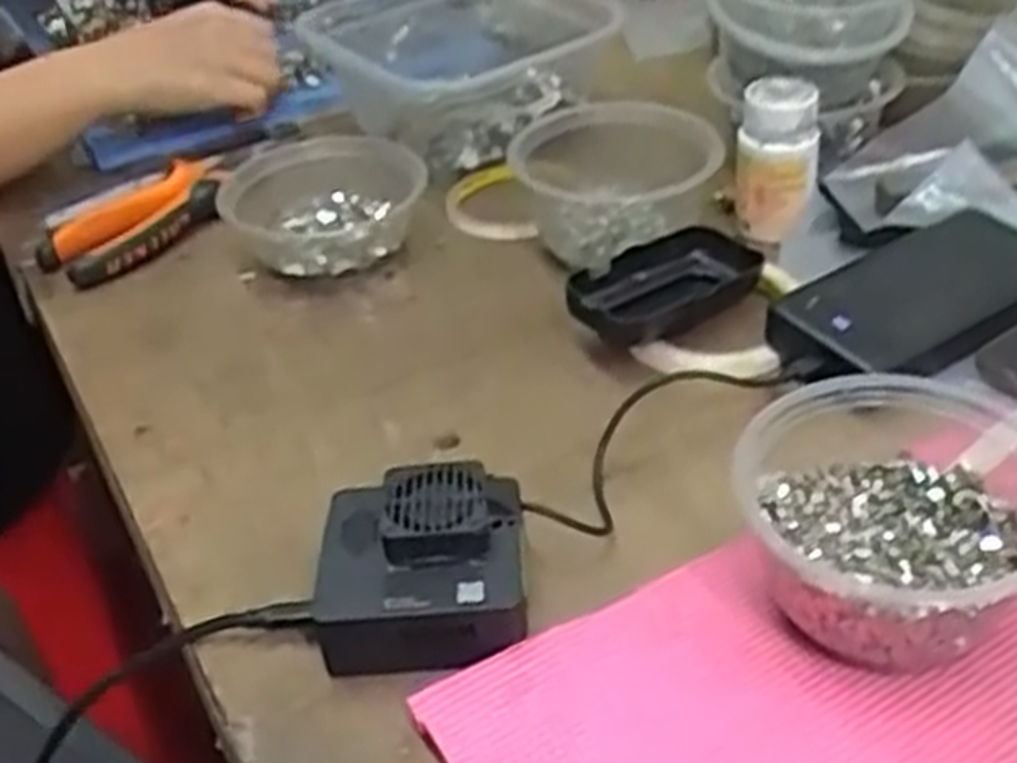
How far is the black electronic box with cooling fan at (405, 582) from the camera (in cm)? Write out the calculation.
Edge pixels: (315, 573), (524, 573)
Actual span ~ 8.1 cm
Apparent span = 524 - 315 = 209 px
Focal length ~ 1190 px
Depth = focal length * actual span / apparent span = 1190 * 8.1 / 209 = 46.1 cm
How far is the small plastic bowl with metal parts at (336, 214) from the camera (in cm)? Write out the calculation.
Edge pixels: (223, 220), (427, 168)
Actual span ~ 12.3 cm
Apparent span = sqrt((427 - 223)**2 + (220 - 168)**2) = 211 px
Depth = focal length * actual span / apparent span = 1190 * 12.3 / 211 = 69.4 cm
